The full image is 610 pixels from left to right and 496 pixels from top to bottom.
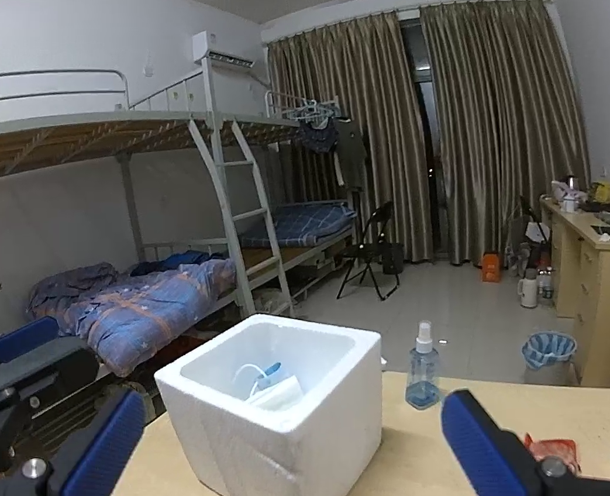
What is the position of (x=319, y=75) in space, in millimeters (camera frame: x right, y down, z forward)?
(172, -1912, 3655)

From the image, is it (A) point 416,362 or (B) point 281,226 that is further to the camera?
(B) point 281,226

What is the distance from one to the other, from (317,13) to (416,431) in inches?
167.78

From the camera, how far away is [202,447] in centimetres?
31.2

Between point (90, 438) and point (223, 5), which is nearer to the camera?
point (90, 438)

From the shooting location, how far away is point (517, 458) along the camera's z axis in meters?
0.065

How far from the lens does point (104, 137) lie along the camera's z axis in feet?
5.319

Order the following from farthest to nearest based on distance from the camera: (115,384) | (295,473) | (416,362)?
(115,384), (416,362), (295,473)

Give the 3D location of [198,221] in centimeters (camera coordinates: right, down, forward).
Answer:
(-93.1, -24.0, 306.8)

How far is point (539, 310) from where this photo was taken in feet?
7.123

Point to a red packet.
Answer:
(552, 451)

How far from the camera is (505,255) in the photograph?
3.031 metres

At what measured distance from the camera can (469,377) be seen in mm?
1618

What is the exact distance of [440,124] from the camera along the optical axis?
3186 mm

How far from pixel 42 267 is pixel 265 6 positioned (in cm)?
345.1

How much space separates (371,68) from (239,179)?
1.792 m

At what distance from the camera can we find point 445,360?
182.8cm

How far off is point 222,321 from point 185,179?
4.252 ft

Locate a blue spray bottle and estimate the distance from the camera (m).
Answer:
[424,372], 0.441 m
